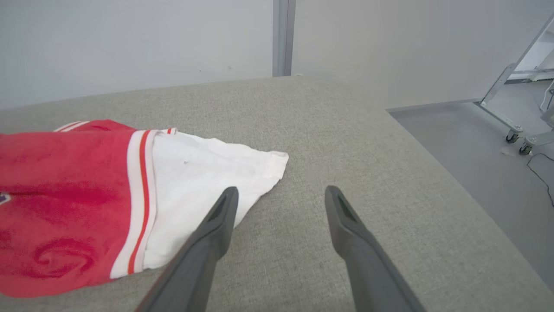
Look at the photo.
distance from camera to the pale wall seen at (130, 43)? Roughly is fine. Answer: 39 centimeters
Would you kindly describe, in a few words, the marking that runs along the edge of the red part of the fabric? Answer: White and red stripes
Compared with point (130, 27), is point (46, 236) farther from the camera? Answer: no
please estimate depth for point (410, 177)
Roughly is fine. Answer: 21 centimeters
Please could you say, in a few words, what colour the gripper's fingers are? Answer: Dark grey
What depth does the camera see point (85, 186) at? Roughly is fine. Answer: 14 centimeters
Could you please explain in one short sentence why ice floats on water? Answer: Ice floats because it is less dense than liquid water.
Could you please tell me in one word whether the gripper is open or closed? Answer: Open
